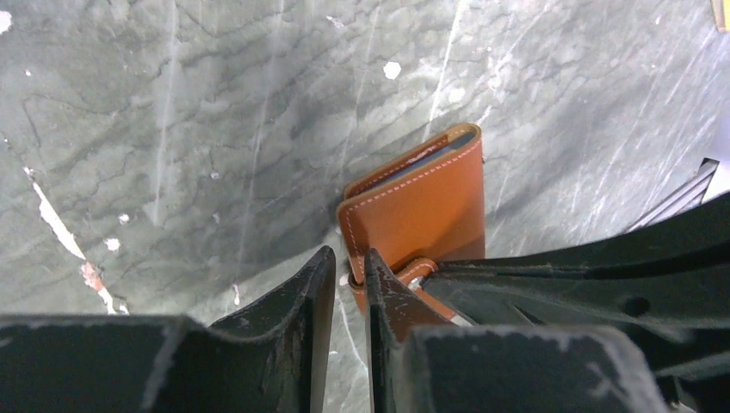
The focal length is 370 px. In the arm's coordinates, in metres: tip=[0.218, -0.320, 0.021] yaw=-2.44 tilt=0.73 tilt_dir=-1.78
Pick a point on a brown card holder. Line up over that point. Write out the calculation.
Brown card holder: pixel (411, 206)
Going straight down, the gripper lands at: (347, 251)
Error right in the image: about 0.031 m
Error up in the image: about 0.013 m
Image right, in the arm's axes = (cos(yaw), sin(yaw)) = (cos(-2.44), sin(-2.44)) = (-0.764, -0.645)
Image up, in the arm's axes = (-sin(yaw), cos(yaw)) = (0.645, -0.764)
Move = error right * image right + error up * image up = 0.031 * (-0.764, -0.645) + 0.013 * (0.645, -0.764) = (-0.015, -0.030) m
Goal = tip + move = (0.218, -0.320) + (-0.015, -0.030) = (0.203, -0.350) m
Distance to move = sqrt((-0.015)^2 + (-0.030)^2) = 0.034 m
Lined up before the move (within 0.02 m)? 0.034 >= 0.02, so no
